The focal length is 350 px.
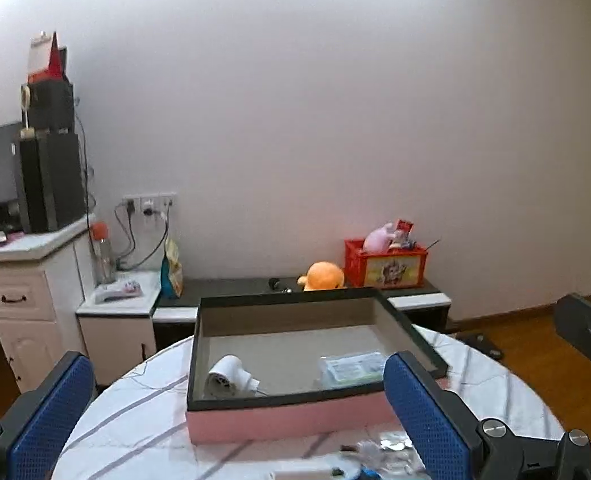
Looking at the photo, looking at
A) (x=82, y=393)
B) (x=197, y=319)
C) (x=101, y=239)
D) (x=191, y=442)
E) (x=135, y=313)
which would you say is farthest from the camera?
(x=101, y=239)

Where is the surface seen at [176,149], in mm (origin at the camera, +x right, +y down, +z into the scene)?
(-481, -378, 1358)

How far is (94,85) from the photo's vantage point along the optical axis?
1.219m

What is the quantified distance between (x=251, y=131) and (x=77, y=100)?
0.788 meters

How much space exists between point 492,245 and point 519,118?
2.413 feet

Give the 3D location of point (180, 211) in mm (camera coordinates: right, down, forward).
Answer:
(-483, -124, 1424)

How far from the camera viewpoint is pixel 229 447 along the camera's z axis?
0.295 meters

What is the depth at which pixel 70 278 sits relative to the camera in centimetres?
106.3

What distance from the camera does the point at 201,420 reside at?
290 mm

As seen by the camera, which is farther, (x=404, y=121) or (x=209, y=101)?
(x=404, y=121)

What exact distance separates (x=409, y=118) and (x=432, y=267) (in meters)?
0.741

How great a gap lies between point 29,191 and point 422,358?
127.0 centimetres

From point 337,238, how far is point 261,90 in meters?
0.720

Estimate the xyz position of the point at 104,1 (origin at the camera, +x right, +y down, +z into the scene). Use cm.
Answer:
(-79.0, -108.8, 112.4)

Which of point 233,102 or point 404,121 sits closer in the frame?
point 233,102

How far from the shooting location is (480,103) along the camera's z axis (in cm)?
154.1

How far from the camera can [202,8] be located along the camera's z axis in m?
1.223

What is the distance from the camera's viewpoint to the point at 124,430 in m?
0.293

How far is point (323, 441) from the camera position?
0.312 meters

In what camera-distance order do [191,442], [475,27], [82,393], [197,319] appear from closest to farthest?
[82,393]
[191,442]
[197,319]
[475,27]

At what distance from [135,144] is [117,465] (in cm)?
133.7

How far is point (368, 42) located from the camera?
1.381 meters

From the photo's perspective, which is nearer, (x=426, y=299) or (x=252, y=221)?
(x=426, y=299)
